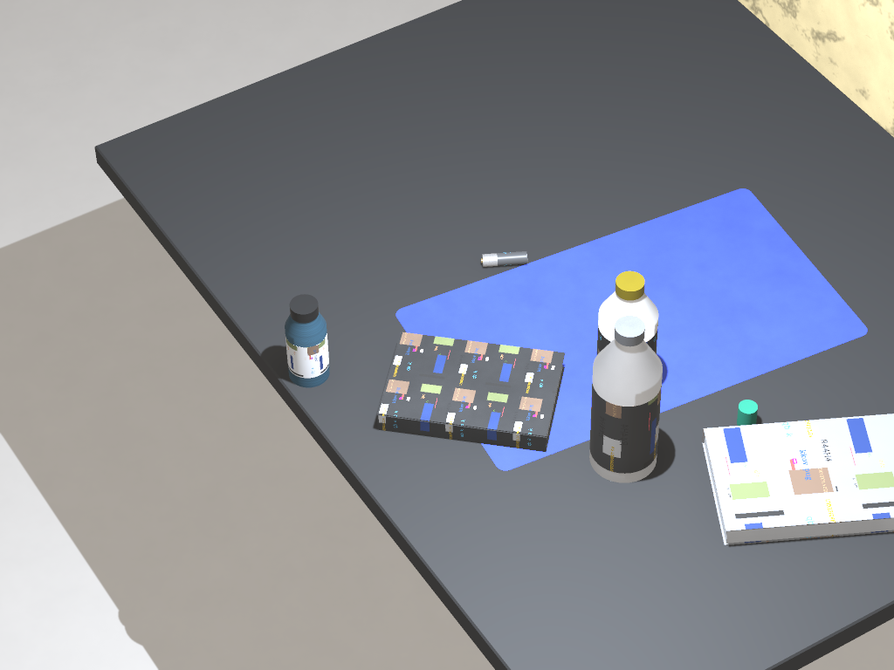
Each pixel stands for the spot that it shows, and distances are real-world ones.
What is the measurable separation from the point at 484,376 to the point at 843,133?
593 millimetres

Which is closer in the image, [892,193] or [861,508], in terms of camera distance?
[861,508]

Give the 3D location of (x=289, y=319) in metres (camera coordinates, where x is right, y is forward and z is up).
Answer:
(-0.165, 2.627, 0.016)

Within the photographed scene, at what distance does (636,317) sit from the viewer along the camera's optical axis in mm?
2467

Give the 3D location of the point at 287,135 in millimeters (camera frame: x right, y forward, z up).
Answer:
(-189, 2960, 236)

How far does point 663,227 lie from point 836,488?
43.8cm

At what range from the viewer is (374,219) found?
285.7 cm

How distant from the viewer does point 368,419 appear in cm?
264.2

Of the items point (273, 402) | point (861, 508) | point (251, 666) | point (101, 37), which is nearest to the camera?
point (861, 508)

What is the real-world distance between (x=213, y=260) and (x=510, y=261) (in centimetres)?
33.4

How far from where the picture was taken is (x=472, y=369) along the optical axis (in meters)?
2.66

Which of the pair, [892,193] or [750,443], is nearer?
[750,443]

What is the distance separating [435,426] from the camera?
2.61m

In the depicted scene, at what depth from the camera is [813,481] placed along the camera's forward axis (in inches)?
100.04

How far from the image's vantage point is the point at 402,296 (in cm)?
276.9

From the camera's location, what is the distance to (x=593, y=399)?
8.274 ft

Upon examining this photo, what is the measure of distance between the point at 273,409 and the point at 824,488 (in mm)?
1168

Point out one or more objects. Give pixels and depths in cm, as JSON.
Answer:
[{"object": "cylinder", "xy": [746, 413], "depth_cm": 260.5}]
